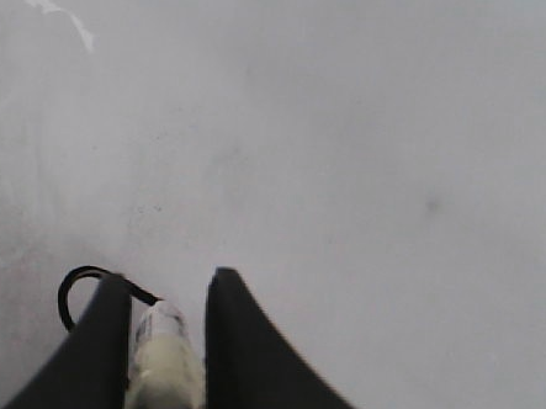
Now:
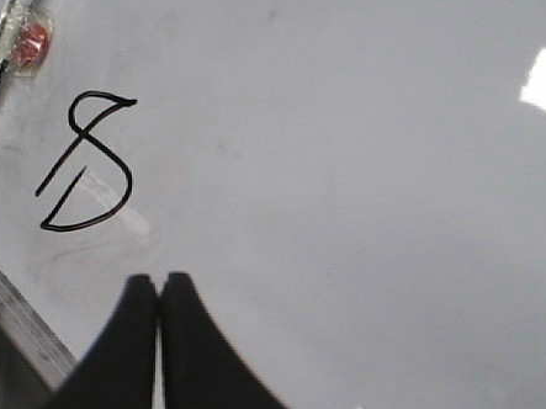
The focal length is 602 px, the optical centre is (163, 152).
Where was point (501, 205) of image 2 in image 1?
out of view
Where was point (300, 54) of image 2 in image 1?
[476, 297]
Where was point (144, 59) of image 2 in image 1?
[185, 229]
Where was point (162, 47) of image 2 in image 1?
[216, 213]
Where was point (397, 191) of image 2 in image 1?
out of view
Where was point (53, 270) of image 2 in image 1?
out of view
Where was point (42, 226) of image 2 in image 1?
out of view
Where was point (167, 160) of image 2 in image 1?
out of view
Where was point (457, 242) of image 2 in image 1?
out of view
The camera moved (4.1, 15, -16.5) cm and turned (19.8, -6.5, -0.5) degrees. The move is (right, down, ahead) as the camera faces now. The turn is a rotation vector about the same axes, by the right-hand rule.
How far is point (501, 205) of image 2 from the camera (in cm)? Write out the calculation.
Same point in image 1: out of view, so can't triangulate
Depth ≈ 24.6 cm
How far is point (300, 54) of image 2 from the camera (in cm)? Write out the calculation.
Same point in image 1: (476, 297)
Lens distortion: small
Corrected for the turn = (476, 297) rotated by (-19.8, 6.5, 0.5) degrees = (632, 576)
Shift in y = 576 − 54 = 522 px
Pixels from centre = 576 − 152 = 424 px
Depth = (focal length × move down − pixels from centre × move ahead) / shift = (602 × 15 − 424 × (-16.5)) / 522 = (9030 − (-6996)) / 522 = 16026 / 522 = 30.7 cm
